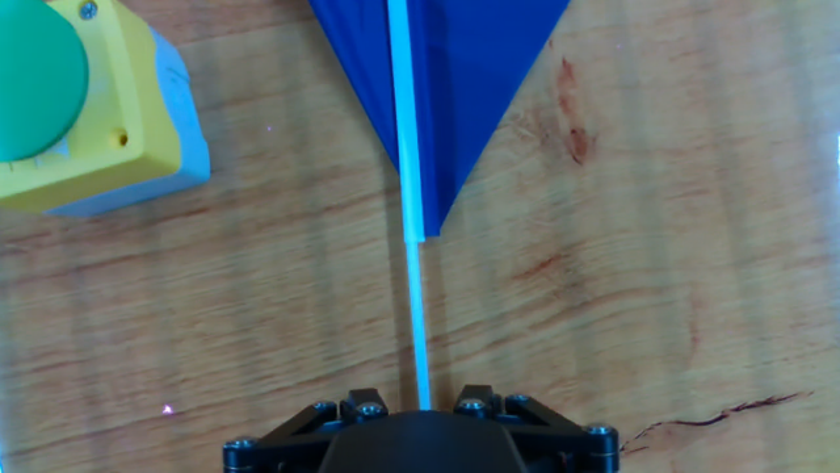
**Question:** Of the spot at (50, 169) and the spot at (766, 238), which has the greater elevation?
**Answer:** The spot at (50, 169)

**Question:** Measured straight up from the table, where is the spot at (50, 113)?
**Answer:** 8.3 centimeters

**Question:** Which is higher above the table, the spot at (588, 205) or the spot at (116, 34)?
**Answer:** The spot at (116, 34)

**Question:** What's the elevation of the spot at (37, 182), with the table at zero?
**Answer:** 6.6 centimeters

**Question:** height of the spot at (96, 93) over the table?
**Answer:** 6.8 centimeters

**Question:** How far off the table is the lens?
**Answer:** 28.5 centimeters

